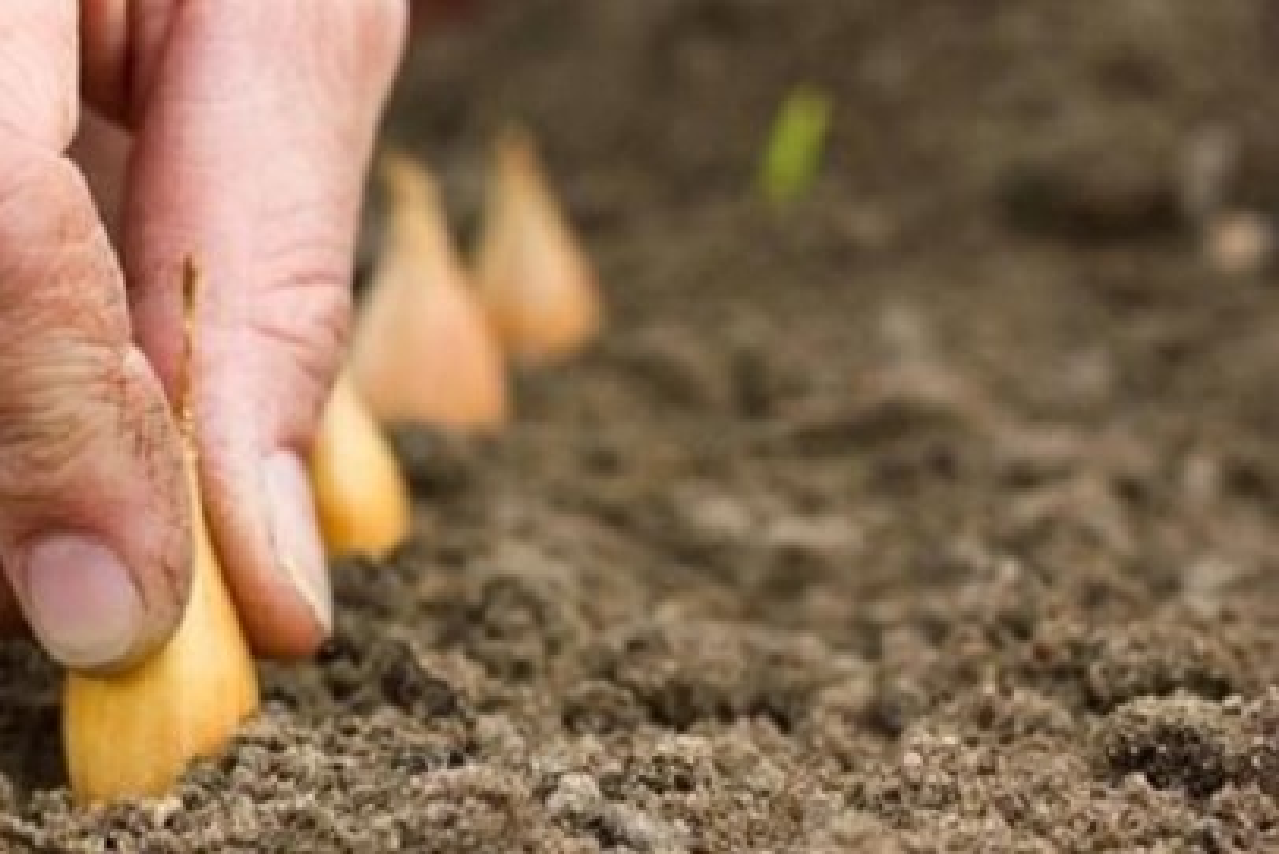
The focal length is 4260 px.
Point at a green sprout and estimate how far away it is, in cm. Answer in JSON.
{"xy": [795, 146], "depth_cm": 60.6}
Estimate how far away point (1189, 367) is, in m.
0.537
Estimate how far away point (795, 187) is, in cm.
61.8
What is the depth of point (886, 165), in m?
0.625
